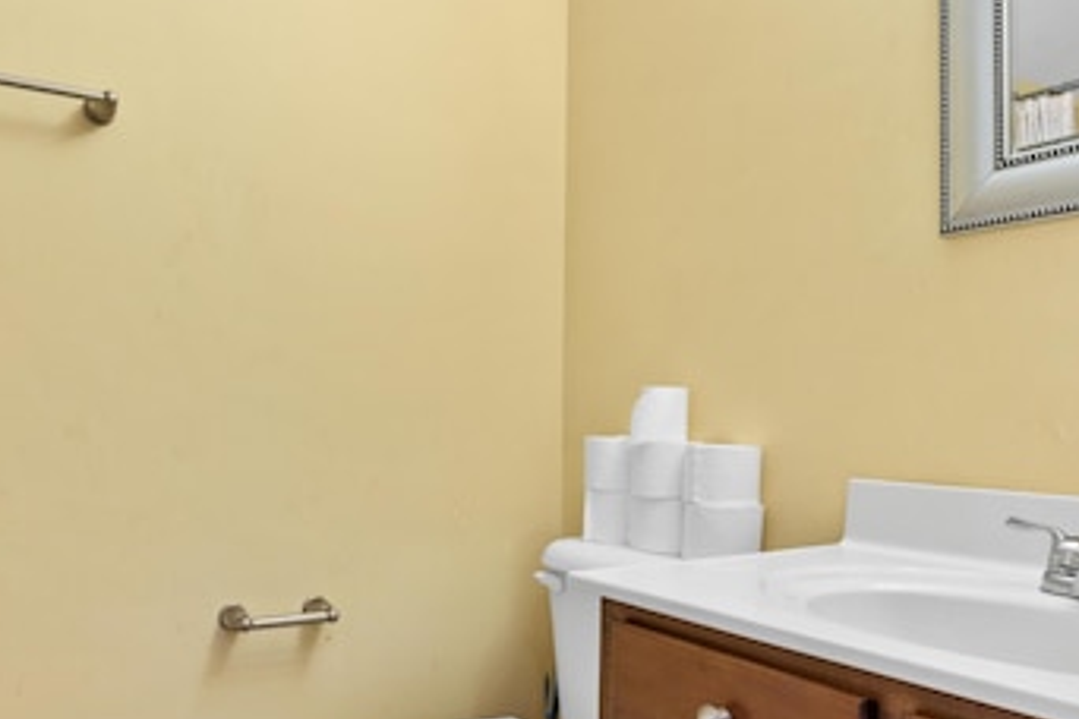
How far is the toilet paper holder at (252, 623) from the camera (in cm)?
162.8
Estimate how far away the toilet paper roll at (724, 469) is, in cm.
147.3
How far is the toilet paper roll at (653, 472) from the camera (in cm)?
154.4
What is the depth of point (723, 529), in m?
1.46
